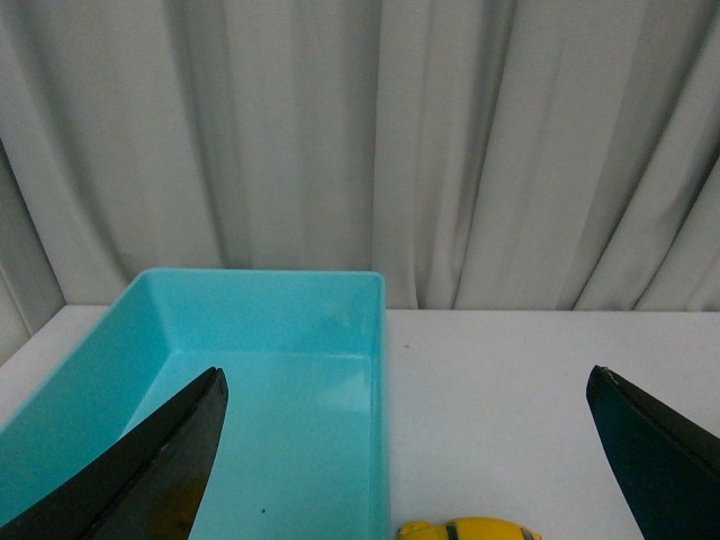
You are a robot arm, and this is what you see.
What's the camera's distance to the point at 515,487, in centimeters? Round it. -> 36 centimeters.
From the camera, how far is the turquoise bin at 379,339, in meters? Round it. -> 0.38 meters.
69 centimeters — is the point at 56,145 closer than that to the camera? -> Yes.
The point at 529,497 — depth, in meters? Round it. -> 0.35 meters.
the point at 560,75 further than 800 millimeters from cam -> No.
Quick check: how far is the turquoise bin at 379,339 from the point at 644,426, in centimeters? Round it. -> 30 centimeters.
